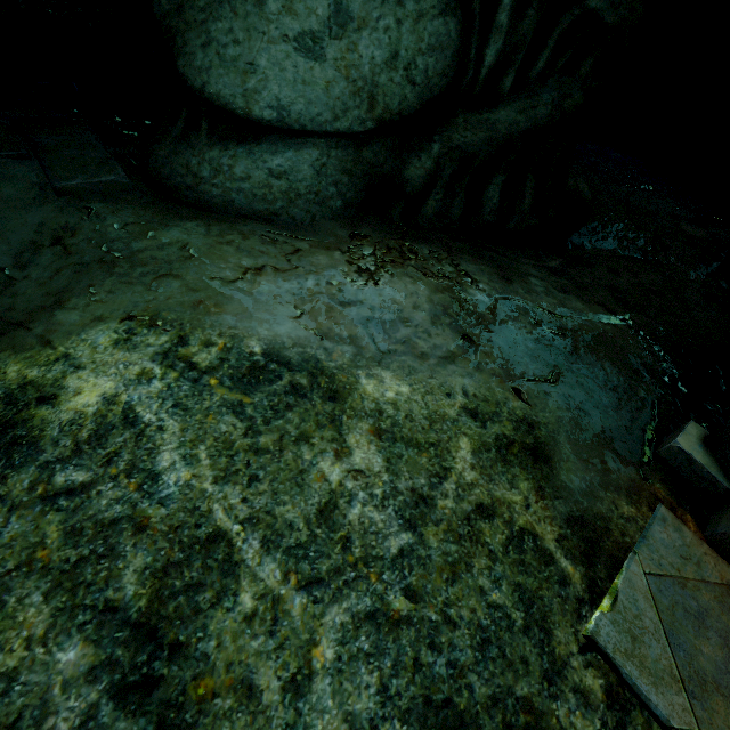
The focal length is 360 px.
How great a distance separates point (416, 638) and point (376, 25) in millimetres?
3972

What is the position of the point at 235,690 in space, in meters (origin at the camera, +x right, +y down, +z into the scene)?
(-0.51, 1.28, 1.43)

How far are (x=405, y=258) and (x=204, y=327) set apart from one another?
185cm

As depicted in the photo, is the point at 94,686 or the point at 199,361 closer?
the point at 94,686

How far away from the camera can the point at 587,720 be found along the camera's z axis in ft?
5.32

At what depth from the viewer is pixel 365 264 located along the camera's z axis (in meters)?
3.12

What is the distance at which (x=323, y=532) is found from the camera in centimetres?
183

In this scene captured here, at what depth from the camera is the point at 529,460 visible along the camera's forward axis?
93.1 inches

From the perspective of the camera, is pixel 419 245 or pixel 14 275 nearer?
pixel 14 275

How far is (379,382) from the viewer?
8.11 feet

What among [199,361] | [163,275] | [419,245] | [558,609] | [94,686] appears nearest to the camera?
[94,686]

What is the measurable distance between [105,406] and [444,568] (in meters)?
1.98

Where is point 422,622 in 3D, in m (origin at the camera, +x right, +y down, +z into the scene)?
(0.27, 1.20, 1.70)

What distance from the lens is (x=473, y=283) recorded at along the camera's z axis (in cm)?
341

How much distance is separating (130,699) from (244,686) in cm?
41

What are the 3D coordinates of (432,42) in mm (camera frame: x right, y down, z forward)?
(542, -2573, 2914)

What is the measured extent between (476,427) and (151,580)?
194cm

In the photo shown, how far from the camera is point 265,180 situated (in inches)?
125

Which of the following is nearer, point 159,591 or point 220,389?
point 159,591

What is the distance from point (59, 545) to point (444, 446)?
1.96m

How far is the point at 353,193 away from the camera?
142 inches

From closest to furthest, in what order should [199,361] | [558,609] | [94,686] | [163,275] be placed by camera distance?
[94,686] → [558,609] → [199,361] → [163,275]

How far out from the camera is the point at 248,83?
2.86 meters
